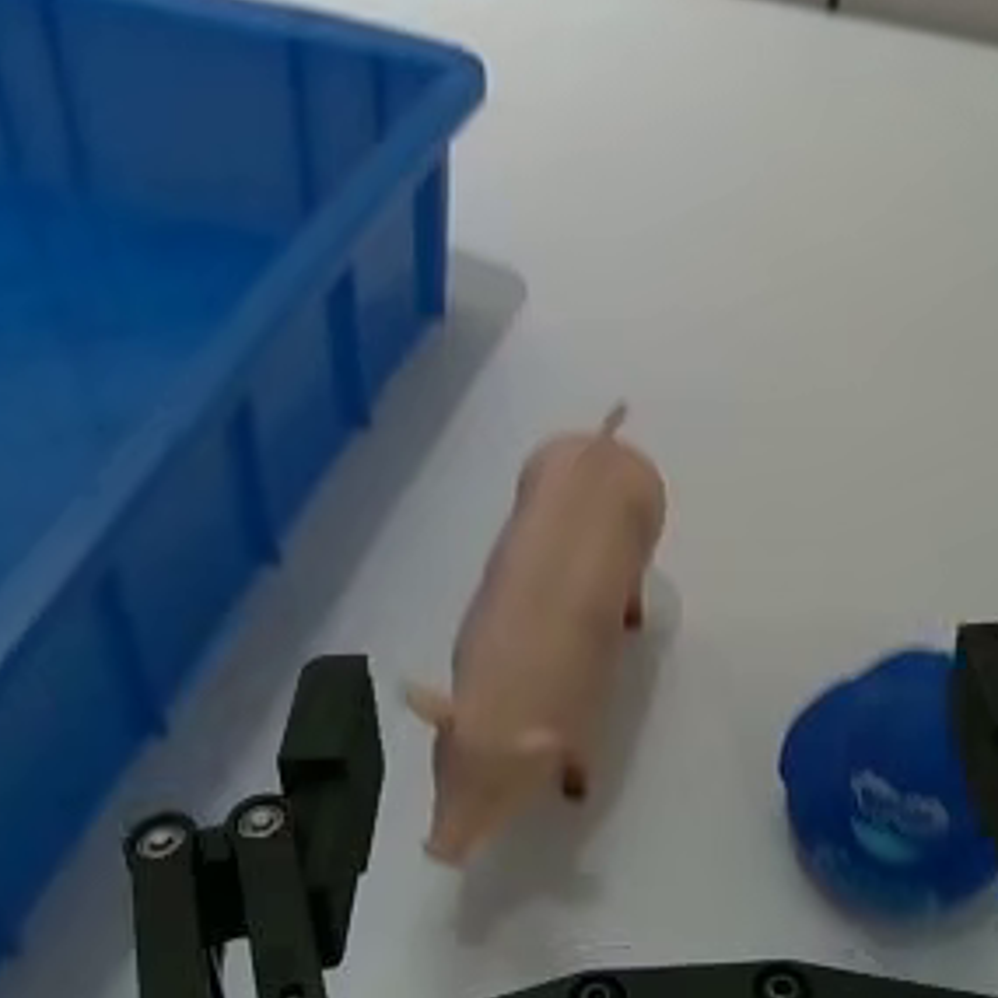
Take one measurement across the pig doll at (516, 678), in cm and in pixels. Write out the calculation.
Actual span ≈ 8.6 cm
Opposite edges: (458, 863), (595, 432)
Span in pixels = sqrt((595 - 458)^2 + (863 - 432)^2) = 452 px
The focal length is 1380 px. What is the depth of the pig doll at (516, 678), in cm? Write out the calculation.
Depth = focal length * actual span / span in pixels = 1380 * 8.6 / 452 = 26.3 cm
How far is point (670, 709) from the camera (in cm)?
28.6
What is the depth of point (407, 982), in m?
0.239
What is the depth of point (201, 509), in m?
0.266
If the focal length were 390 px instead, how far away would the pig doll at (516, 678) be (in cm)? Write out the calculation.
Depth = focal length * actual span / span in pixels = 390 * 8.6 / 452 = 7.4 cm
